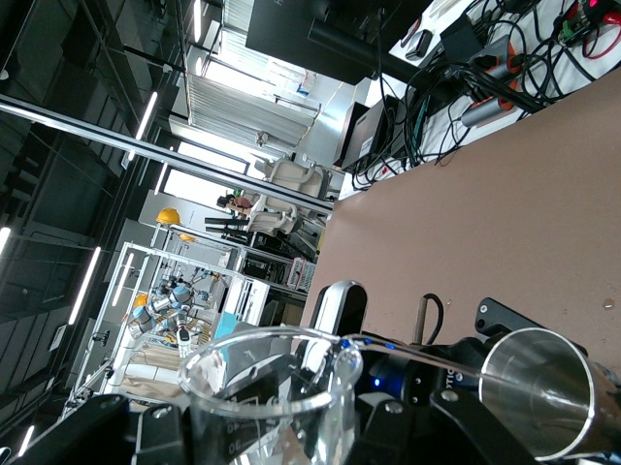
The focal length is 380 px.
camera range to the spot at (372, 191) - 105.9cm
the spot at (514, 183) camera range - 53.4cm
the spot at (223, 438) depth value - 9.2cm
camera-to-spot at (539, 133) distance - 51.5cm
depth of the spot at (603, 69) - 45.5cm
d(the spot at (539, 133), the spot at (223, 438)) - 57.3cm
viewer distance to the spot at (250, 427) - 9.9cm
